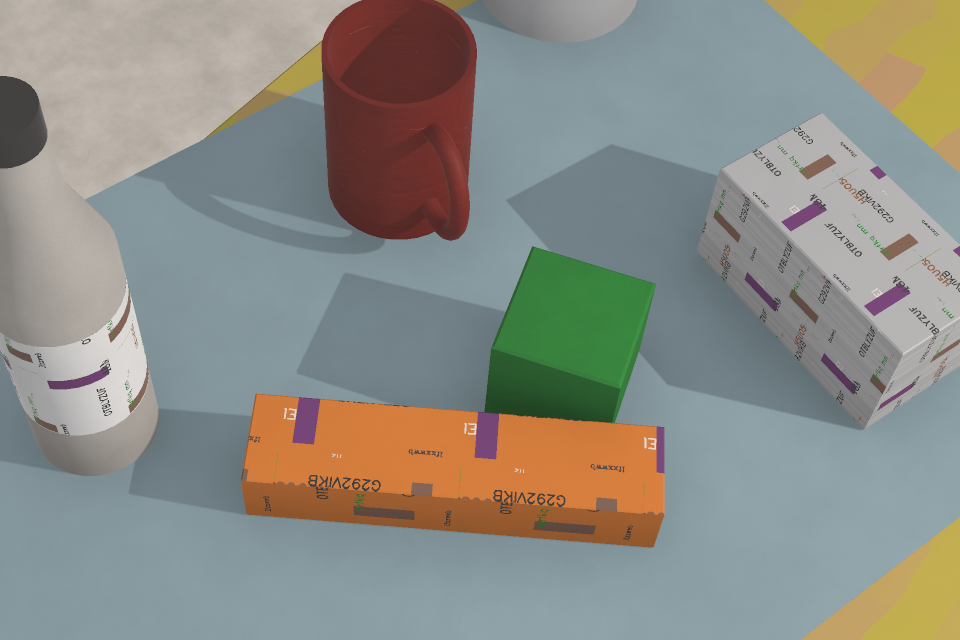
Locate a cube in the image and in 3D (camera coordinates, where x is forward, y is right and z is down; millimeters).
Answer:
[567, 340], at (718, 41, 10)

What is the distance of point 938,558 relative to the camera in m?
0.736

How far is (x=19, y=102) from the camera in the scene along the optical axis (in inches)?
22.14

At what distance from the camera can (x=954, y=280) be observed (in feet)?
2.418

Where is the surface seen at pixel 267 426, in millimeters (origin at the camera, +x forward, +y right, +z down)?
(716, -99, 49)

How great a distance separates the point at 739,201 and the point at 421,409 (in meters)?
0.191

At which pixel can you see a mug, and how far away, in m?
(399,140), 0.754 m

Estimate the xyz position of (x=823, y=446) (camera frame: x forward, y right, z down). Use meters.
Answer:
(0.766, 0.170, 0.063)

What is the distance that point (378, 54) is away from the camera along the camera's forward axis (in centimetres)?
80.6

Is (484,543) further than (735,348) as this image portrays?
No

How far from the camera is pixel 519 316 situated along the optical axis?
72.4cm

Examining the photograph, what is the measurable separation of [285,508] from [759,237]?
0.268m

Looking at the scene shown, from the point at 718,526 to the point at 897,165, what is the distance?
25.7 centimetres

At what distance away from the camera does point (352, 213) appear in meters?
0.817

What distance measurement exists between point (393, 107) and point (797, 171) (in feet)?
0.670

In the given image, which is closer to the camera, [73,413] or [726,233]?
[73,413]

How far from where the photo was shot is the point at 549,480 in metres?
0.707

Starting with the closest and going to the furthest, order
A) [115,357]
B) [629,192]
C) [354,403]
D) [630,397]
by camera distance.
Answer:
[115,357], [354,403], [630,397], [629,192]

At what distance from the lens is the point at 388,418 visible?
2.366 feet
